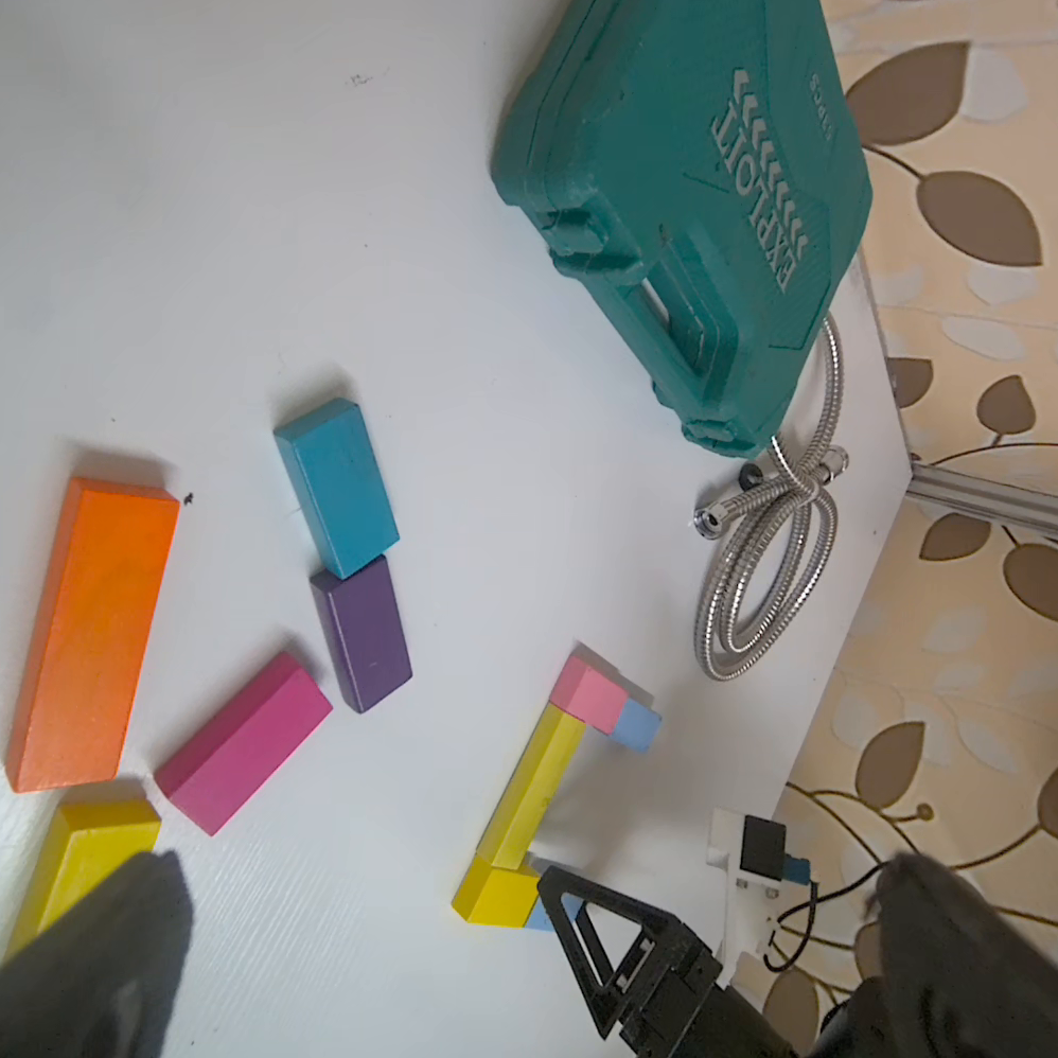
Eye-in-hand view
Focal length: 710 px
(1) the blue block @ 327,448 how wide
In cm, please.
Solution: 3.1 centimeters
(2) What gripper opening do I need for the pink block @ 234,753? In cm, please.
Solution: 3.0 centimeters
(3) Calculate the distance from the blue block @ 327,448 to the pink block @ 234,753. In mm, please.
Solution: 111 millimeters
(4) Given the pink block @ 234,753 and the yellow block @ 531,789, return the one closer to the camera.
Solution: the pink block
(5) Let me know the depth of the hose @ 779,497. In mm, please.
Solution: 530 millimeters
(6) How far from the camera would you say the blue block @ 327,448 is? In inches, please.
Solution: 10.3 inches
